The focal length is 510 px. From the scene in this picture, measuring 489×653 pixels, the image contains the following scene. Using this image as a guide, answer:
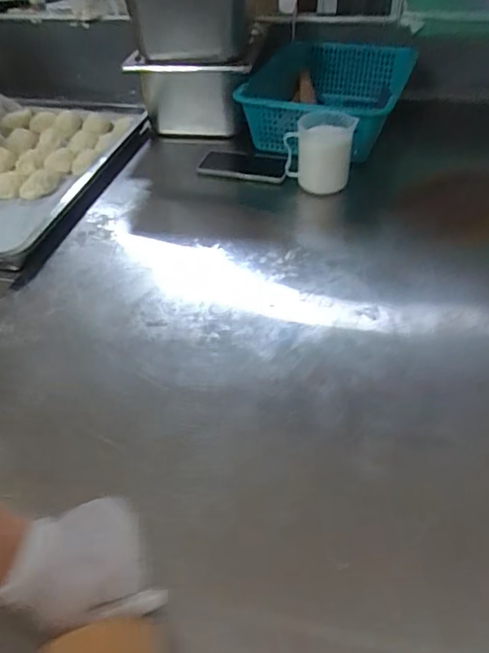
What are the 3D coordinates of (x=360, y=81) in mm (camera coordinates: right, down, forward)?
(249, -524, 1082)

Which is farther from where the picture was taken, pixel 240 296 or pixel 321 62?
pixel 240 296

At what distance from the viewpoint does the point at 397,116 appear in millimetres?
1124

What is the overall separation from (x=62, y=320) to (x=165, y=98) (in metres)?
0.62

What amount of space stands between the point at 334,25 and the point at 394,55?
0.14m

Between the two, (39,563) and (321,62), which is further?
(321,62)

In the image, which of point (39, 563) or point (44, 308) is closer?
point (39, 563)

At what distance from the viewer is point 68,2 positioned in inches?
50.83

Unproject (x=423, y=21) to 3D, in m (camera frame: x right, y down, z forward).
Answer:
(0.362, -0.615, 1.022)

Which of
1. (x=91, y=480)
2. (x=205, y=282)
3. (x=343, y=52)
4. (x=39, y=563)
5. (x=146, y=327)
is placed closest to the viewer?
(x=39, y=563)

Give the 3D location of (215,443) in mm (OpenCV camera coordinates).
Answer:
(-31, 125, 538)

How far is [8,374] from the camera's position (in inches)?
24.47

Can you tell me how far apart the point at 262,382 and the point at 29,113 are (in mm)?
964

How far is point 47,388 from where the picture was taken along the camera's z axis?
601 mm

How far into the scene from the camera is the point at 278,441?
0.53 m

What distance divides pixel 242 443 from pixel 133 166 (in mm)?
665

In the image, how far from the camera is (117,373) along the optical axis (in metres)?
0.61

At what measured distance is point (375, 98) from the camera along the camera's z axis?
3.690 feet

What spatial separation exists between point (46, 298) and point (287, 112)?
51.9 centimetres

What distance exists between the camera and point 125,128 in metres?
1.07

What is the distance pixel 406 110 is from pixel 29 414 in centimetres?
99.0

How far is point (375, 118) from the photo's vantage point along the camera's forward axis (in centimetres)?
85.9

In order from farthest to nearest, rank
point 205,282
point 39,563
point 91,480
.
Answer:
point 205,282, point 91,480, point 39,563
